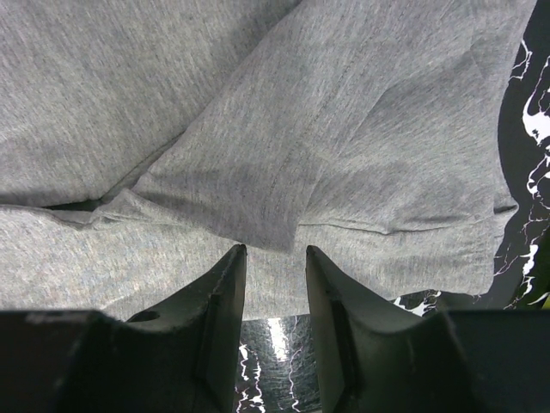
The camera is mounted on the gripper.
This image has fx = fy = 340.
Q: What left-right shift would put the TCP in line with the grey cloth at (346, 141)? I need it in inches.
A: right: 1.4
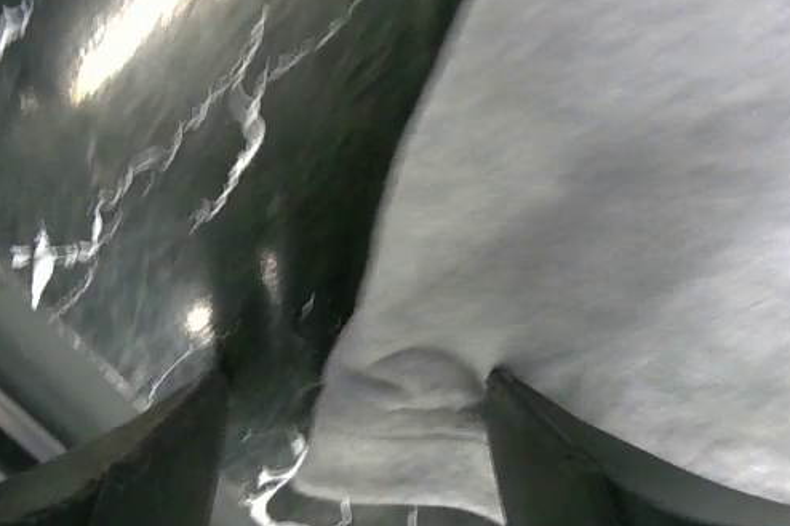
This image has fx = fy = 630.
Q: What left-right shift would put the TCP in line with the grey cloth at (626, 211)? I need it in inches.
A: right: 2.4
